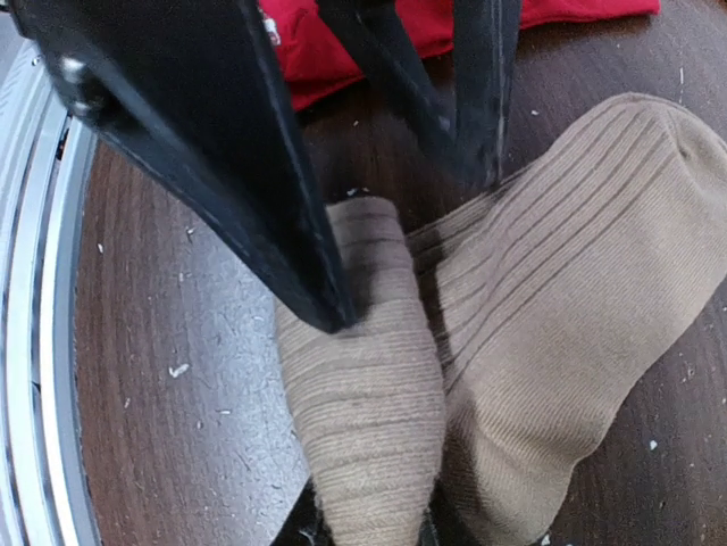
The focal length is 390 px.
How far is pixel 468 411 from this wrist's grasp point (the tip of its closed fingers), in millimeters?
31

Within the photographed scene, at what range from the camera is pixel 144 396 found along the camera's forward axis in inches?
4.41

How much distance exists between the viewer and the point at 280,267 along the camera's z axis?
2.40 inches

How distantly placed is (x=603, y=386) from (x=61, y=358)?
0.193m

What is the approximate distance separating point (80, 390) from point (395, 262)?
0.423 ft

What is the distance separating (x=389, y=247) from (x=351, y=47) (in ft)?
0.191

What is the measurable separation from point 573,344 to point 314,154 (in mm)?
104

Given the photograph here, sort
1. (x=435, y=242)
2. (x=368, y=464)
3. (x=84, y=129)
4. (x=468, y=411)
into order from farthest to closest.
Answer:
(x=84, y=129) → (x=435, y=242) → (x=468, y=411) → (x=368, y=464)

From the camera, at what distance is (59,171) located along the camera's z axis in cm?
14.9

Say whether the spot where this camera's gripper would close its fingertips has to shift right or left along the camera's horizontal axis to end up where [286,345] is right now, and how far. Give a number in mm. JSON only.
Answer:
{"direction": "left", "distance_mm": 20}

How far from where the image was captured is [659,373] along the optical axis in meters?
0.097

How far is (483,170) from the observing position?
3.49 inches

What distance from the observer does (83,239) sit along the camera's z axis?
134 millimetres

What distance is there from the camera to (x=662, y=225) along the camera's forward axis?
10.2cm

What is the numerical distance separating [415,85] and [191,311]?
98mm

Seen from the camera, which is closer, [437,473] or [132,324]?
[437,473]

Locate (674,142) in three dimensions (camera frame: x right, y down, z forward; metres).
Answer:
(0.113, -0.047, 0.106)

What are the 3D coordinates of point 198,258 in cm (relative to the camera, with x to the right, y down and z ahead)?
(-5.9, -0.4, 12.4)

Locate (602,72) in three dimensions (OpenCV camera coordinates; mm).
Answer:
(101, -85, 131)

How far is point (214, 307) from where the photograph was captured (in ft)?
0.389

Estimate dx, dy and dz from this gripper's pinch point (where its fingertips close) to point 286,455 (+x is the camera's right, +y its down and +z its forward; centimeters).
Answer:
(-2.6, -0.1, 1.1)

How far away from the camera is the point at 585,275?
0.336 feet

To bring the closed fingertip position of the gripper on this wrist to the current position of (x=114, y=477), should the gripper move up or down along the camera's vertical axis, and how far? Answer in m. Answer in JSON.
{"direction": "down", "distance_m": 0.019}

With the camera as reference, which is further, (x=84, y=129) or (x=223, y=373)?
(x=84, y=129)

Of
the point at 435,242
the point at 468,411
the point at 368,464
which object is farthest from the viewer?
the point at 435,242

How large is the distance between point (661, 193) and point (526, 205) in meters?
0.051

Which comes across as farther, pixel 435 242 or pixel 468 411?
pixel 435 242
